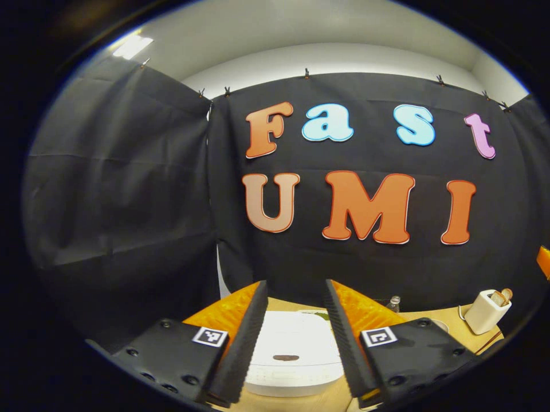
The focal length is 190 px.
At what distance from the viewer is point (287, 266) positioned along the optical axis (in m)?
0.81

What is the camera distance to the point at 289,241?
2.646 ft

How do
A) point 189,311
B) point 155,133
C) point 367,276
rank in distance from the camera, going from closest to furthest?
point 367,276, point 155,133, point 189,311

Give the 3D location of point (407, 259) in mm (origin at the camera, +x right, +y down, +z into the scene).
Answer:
(495, 232, 531)

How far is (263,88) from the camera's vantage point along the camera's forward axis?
939mm

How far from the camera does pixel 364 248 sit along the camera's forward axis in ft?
2.05

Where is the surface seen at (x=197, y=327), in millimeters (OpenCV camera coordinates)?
(-41, 68, 66)

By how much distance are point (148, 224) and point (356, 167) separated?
93.1cm

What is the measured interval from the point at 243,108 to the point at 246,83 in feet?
0.98

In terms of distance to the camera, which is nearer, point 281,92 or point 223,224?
point 281,92

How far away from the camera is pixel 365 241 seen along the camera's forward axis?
0.63 meters

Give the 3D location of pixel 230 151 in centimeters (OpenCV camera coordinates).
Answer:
(-28.2, -38.4, 107.3)

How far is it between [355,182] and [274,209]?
0.40 metres

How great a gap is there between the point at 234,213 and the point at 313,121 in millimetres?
732

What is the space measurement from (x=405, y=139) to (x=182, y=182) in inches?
43.00

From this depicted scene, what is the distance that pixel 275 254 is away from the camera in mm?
846

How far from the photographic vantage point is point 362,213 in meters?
0.64

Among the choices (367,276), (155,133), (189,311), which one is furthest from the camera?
(189,311)

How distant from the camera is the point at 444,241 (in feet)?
1.49

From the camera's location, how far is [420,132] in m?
0.51

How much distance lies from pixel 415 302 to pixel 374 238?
0.40 metres

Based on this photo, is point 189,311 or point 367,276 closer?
point 367,276

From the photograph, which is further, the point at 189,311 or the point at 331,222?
the point at 189,311
